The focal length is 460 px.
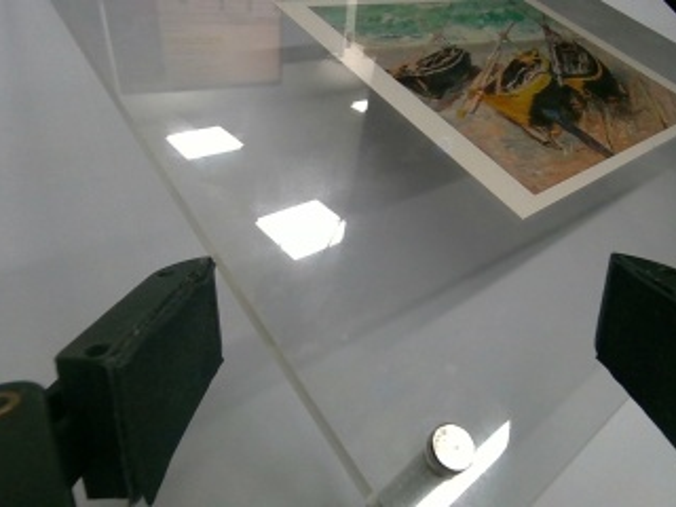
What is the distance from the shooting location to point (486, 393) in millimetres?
159

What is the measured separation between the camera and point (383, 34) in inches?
7.37

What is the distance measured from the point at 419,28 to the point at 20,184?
0.163 metres

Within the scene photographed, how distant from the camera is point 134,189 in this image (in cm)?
15.0

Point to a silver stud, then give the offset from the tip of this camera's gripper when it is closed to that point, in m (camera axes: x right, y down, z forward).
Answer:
[451,448], offset (0.003, 0.024, -0.040)

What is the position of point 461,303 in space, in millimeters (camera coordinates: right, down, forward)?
(47, 19, 174)

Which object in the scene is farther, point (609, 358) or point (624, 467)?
point (624, 467)

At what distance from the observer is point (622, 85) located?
21.1 cm

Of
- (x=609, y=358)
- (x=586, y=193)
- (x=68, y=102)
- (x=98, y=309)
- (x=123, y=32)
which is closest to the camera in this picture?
(x=609, y=358)

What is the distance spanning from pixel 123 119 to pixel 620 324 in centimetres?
16.0

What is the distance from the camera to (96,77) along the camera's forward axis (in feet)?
0.539

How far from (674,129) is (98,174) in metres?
0.227

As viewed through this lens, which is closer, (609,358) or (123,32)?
(609,358)

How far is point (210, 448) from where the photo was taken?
12.2 centimetres

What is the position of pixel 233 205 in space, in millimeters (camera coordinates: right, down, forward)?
(-36, -16, 159)

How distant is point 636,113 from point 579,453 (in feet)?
0.473

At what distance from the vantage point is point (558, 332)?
0.184m

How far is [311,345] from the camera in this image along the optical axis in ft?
0.477
